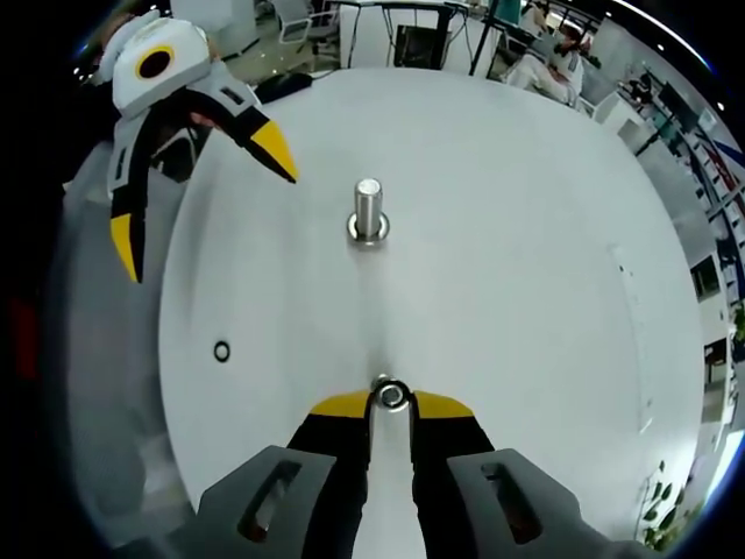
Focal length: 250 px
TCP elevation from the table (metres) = 0.053
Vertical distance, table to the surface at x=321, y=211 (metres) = 0.000
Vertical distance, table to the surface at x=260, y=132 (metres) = 0.098
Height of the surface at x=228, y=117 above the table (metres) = 0.112
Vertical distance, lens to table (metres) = 0.191
